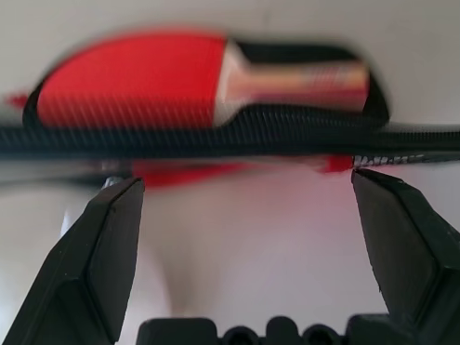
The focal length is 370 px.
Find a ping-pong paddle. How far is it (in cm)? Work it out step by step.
Position in the image: (178, 78)
Edges: (47, 79), (368, 79)
Size in the image = 368 − 47 = 321 px
Real size ≈ 25.2 cm
Distance from the camera = focal length × real size ÷ size in the image = 370 × 25.2 ÷ 321 = 29.0 cm
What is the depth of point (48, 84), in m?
0.295
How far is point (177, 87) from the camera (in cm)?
28.2
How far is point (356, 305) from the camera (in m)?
0.193
